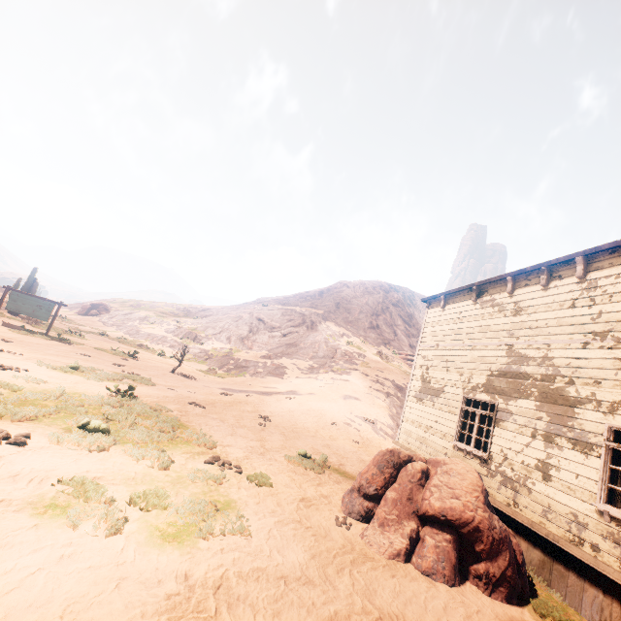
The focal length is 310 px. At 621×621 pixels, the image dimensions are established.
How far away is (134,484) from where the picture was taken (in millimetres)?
5328

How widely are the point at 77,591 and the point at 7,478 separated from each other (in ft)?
8.30

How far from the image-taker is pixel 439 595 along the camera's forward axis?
4828 millimetres

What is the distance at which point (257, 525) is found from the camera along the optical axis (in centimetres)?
521

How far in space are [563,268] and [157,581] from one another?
33.2 ft

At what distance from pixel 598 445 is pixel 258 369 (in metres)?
24.8

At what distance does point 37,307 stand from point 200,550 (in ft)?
68.0

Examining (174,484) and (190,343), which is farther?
(190,343)

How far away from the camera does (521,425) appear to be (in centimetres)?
760

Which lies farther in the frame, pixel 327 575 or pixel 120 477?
pixel 120 477

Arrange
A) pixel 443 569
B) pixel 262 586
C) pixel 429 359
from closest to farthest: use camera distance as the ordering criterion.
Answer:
pixel 262 586 → pixel 443 569 → pixel 429 359

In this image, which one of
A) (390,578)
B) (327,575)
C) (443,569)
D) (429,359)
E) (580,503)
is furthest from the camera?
(429,359)

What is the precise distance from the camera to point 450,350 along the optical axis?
1114cm

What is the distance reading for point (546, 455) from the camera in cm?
680

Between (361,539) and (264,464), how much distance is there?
3.40 metres

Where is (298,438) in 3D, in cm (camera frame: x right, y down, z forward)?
(-49, 519, 1264)

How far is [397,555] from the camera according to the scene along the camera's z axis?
5.48 meters

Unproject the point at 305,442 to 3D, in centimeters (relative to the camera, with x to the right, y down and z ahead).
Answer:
(-21, 522, 1223)

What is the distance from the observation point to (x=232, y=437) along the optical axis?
9.94 m

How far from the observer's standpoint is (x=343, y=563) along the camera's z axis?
490cm

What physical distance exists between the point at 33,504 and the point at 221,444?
5.07 metres

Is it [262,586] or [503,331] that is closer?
[262,586]

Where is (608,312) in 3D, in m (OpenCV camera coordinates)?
(6.28, 0.05, 6.53)
